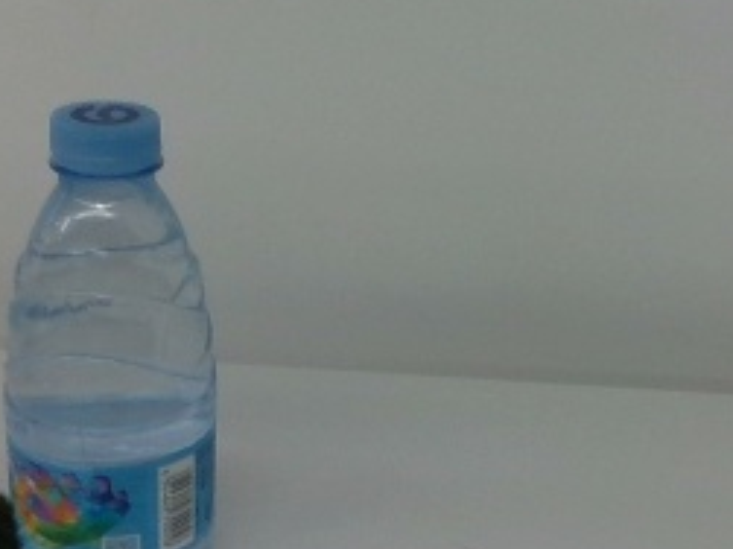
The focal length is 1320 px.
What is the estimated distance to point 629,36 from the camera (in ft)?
2.034

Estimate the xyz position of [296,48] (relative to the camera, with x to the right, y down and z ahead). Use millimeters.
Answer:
(-33, -108, 630)

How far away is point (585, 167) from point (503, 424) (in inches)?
5.58

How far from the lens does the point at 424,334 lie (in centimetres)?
68.4

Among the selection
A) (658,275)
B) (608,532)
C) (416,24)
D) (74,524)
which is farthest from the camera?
(658,275)

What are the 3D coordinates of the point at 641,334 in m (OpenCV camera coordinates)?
(0.142, 0.031, 0.679)

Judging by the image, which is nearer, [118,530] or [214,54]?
[118,530]

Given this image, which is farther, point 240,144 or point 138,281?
point 240,144

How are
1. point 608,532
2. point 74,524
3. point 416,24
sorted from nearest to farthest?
point 74,524 < point 608,532 < point 416,24

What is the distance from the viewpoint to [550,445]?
57.3cm

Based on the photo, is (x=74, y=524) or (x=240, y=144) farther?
(x=240, y=144)

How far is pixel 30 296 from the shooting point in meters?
0.424

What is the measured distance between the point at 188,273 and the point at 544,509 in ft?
0.591

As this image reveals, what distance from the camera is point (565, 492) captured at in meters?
0.539

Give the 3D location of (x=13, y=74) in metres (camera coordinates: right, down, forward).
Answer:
(-0.169, -0.096, 0.641)

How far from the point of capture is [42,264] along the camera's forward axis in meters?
0.421

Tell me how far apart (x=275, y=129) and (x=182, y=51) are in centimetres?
5.8

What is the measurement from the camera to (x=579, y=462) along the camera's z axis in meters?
0.562

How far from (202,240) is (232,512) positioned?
0.199 metres

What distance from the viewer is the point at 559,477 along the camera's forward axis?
549mm

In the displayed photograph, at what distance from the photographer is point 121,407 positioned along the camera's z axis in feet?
1.390

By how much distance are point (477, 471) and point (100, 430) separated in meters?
0.185
